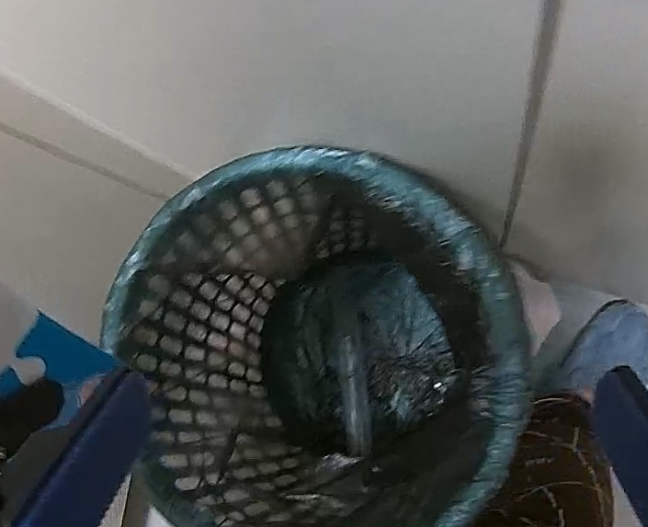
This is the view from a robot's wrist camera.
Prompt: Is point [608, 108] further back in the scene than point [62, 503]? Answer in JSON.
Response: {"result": true}

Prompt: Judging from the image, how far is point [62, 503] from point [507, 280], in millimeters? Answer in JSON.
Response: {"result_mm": 270}

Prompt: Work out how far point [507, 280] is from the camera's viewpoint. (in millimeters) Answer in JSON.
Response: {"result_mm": 304}

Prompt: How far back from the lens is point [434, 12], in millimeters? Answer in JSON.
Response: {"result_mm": 149}

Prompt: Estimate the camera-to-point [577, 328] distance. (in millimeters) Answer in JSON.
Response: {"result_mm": 724}

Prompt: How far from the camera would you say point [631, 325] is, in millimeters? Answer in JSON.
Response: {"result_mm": 689}

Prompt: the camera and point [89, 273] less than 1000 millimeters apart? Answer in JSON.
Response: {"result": true}

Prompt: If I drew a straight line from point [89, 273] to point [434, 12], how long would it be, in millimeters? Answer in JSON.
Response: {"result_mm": 585}

